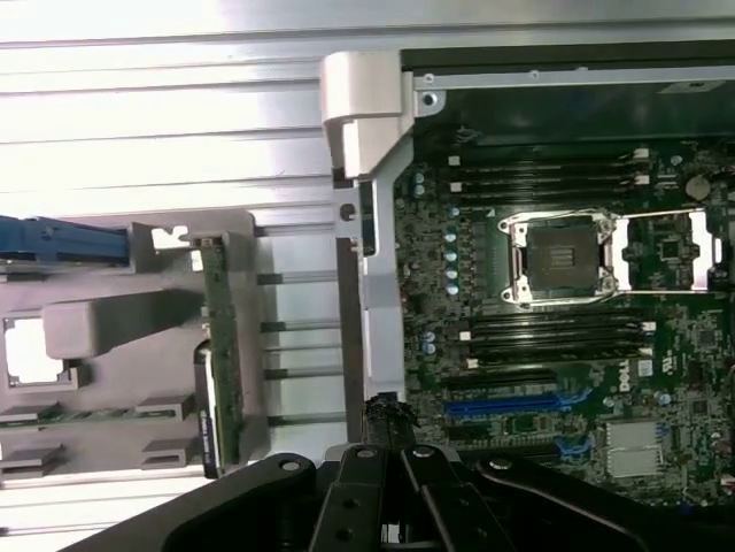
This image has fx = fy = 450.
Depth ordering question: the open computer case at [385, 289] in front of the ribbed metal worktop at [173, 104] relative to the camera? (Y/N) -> Y
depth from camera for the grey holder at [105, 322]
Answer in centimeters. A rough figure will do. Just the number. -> 24
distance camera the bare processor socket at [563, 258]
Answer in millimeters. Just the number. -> 360
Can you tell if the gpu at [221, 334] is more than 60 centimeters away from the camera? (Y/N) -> N
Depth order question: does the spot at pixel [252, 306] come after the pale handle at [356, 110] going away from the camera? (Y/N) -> Y
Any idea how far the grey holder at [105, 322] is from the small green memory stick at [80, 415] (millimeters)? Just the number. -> 168
